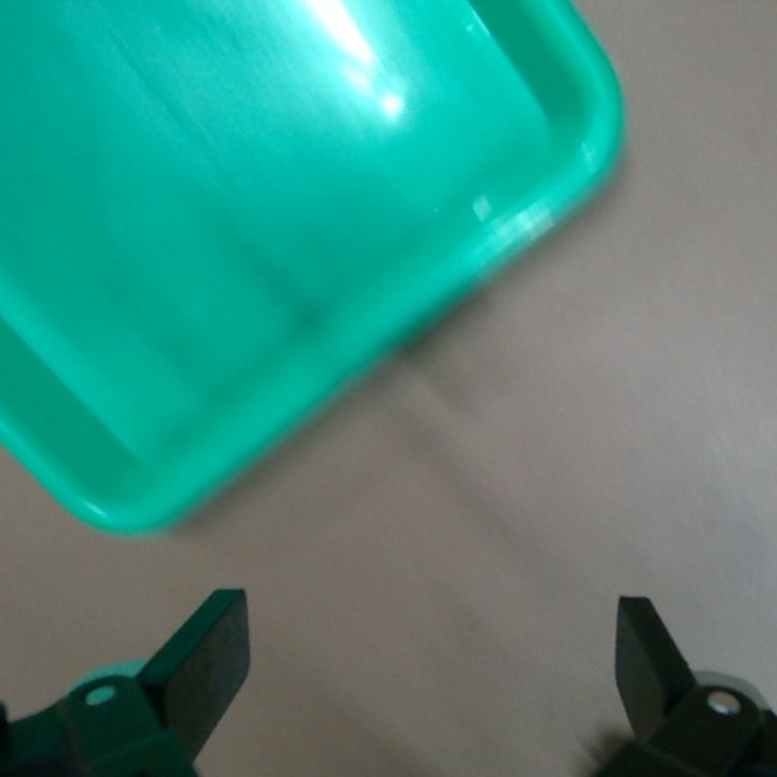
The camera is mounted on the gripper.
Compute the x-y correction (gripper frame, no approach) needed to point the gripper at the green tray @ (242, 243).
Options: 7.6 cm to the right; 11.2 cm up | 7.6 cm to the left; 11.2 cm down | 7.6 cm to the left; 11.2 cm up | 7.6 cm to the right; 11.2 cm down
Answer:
7.6 cm to the left; 11.2 cm up
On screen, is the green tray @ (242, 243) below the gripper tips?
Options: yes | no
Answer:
no
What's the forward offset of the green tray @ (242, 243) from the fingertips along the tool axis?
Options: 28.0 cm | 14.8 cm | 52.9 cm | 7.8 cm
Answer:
7.8 cm
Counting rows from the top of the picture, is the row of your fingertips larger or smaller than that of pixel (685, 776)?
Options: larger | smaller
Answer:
smaller
